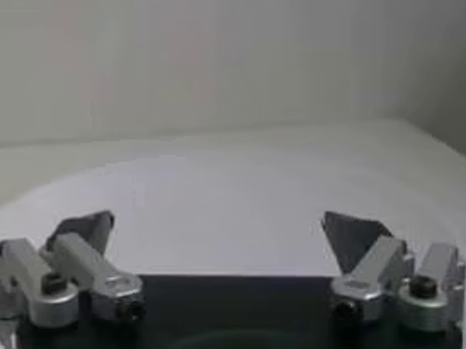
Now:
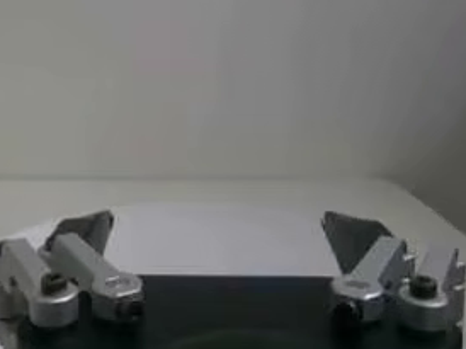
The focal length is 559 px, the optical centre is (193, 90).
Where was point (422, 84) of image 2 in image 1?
[427, 18]
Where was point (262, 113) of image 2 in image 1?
[267, 59]
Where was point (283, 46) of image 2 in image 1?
out of view
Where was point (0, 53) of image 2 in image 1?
[2, 20]
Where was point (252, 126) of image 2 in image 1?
[258, 74]
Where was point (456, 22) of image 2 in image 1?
out of view
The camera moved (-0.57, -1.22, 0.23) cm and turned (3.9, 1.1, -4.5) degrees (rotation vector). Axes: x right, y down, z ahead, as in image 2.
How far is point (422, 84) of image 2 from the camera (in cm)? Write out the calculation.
In image 1: (427, 18)
Lens distortion: small
Without the rotation = (427, 18) rotated by (-3.9, -1.1, 4.5) degrees = (417, 75)
Shift in y = 75 − 84 = -9 px, too small to triangulate
Depth ≈ 67.7 cm
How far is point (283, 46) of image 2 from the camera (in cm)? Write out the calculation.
In image 1: out of view, so can't triangulate
Depth ≈ 65.4 cm
